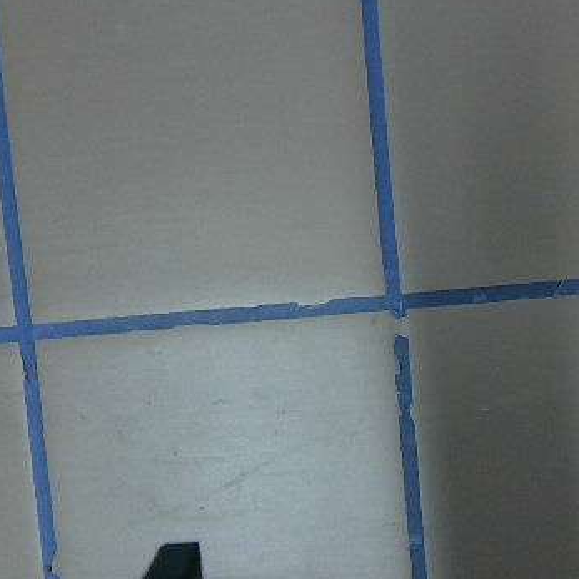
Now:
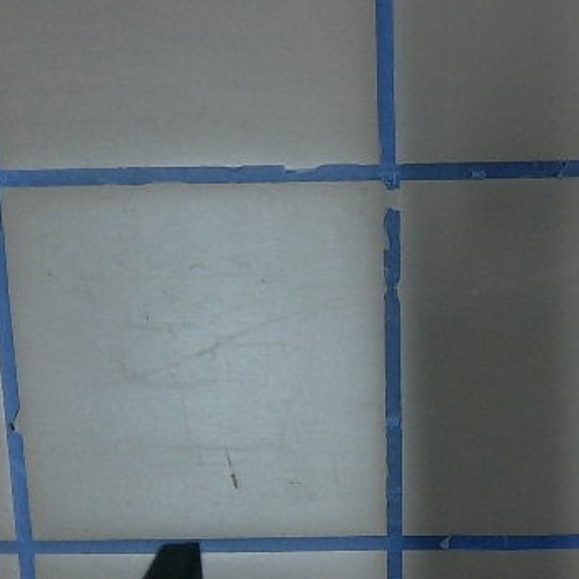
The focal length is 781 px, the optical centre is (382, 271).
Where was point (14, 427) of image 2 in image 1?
[51, 569]
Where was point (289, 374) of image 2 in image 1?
[313, 500]
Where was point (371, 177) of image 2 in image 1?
[379, 308]
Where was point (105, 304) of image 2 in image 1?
[135, 443]
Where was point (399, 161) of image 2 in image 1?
[404, 290]
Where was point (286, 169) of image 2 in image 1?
[299, 305]
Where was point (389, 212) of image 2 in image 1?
[398, 339]
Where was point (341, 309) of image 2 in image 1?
[358, 434]
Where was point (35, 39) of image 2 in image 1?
[65, 203]
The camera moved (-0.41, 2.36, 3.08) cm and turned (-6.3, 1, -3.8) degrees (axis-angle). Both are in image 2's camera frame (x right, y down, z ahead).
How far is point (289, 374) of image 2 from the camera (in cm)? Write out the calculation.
In image 1: (313, 500)
Lens distortion: small
With the camera's turn undone = (313, 500) rotated by (6.3, -1, 3.8) degrees = (289, 404)
Parallax in y = 404 - 374 = 30 px
Pixels from centre = 404 - 271 = 133 px
Depth = (focal length · move down - pixels from centre · move ahead) / parallax = (781 · 2.36 - 133 · 3.08) / 30 = (1843.16 - 409.64) / 30 = 1433.52 / 30 = 47.8 cm
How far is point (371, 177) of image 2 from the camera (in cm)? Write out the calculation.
In image 1: (379, 308)
Lens distortion: small
With the camera's turn undone = (379, 308) rotated by (6.3, -1, 3.8) degrees = (366, 221)
Parallax in y = 221 - 177 = 44 px
Pixels from centre = 221 - 271 = -50 px
Depth = (focal length · move down - pixels from centre · move ahead) / parallax = (781 · 2.36 - (-50) · 3.08) / 44 = (1843.16 - (-154)) / 44 = 1997.16 / 44 = 45.4 cm
